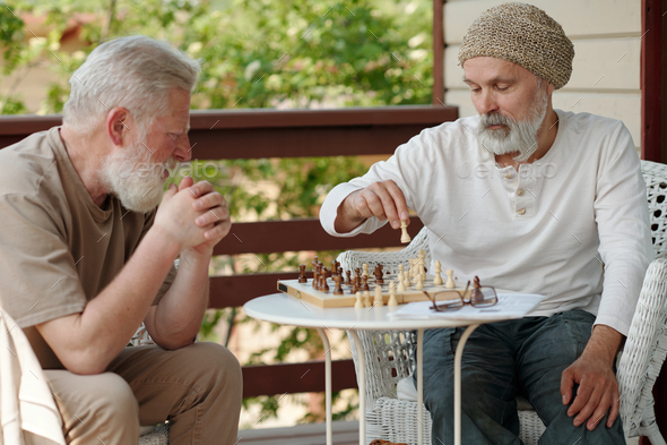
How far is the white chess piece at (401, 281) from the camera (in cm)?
302.6
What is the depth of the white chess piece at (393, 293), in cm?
296.7
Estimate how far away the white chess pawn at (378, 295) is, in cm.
296.6
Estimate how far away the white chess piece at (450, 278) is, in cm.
305.4
